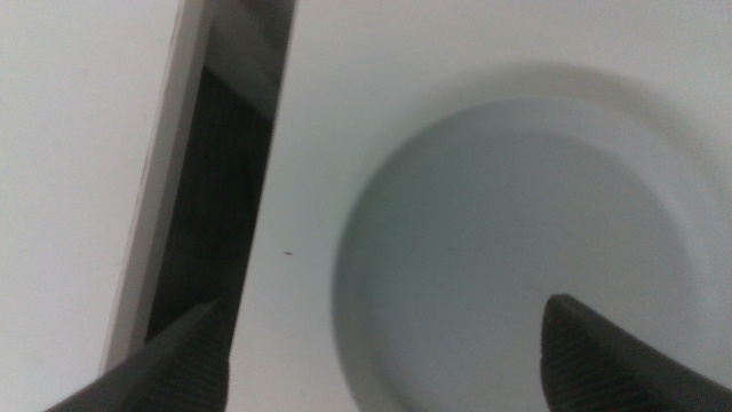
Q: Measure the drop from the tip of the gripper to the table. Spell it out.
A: thirteen centimetres
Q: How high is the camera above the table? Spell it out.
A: twenty-five centimetres
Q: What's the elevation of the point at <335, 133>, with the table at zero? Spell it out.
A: zero centimetres
